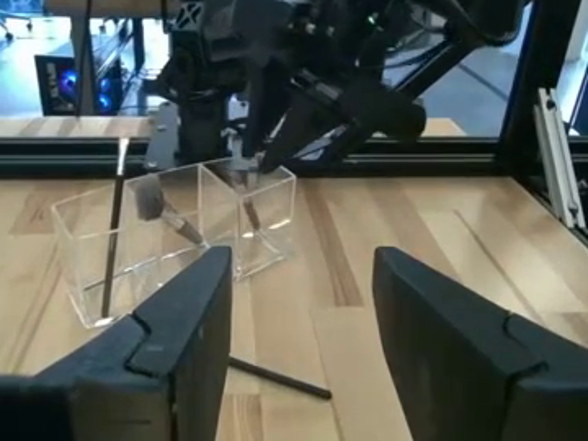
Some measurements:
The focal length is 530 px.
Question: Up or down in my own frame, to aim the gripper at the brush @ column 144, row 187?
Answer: Down

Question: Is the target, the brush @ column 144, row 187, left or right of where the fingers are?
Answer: Left

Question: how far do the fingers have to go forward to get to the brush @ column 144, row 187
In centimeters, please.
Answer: Roughly 25.9 centimeters

